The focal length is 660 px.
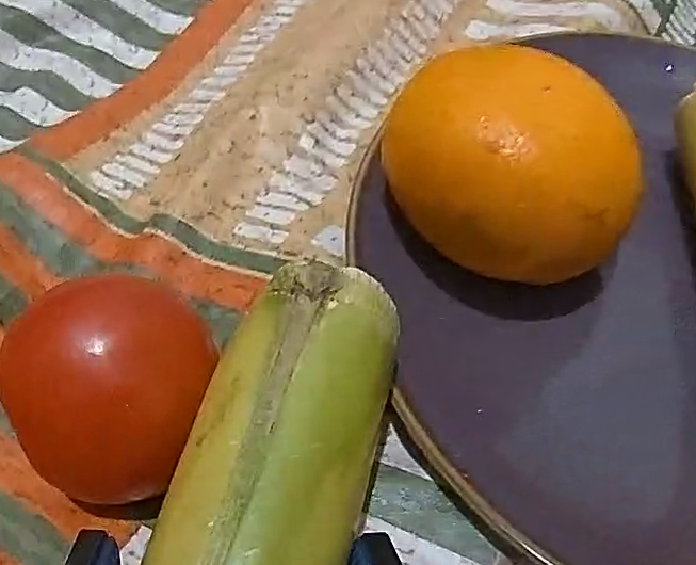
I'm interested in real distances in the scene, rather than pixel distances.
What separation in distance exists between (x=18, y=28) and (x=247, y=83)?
109 millimetres

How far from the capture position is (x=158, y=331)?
122 millimetres

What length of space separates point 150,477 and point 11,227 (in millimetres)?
104

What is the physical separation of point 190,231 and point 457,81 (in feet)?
0.276

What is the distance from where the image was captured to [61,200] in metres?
0.192

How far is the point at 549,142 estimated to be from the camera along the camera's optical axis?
13.8 cm

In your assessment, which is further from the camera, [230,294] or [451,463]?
[230,294]

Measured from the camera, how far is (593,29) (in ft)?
0.738

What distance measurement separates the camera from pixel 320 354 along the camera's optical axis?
11.0 centimetres

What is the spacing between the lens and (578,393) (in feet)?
0.464

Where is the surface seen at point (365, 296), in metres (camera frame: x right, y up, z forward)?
(0.003, -0.002, 0.117)

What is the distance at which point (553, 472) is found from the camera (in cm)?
12.8

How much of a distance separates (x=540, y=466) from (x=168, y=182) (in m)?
0.138

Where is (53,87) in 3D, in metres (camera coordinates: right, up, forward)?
(-0.110, 0.080, 0.231)

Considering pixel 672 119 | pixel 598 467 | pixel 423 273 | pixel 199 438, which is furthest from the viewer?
pixel 672 119

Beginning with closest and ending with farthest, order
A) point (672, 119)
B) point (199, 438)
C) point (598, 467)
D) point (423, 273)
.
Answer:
point (199, 438), point (598, 467), point (423, 273), point (672, 119)

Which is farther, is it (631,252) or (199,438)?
(631,252)

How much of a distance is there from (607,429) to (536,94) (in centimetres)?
7.5

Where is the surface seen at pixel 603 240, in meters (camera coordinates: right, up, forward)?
(0.059, 0.011, 0.143)

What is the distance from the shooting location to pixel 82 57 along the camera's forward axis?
0.244 meters

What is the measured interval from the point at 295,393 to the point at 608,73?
163 mm

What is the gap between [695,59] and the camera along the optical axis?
20.6cm

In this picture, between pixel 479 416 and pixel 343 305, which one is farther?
pixel 479 416
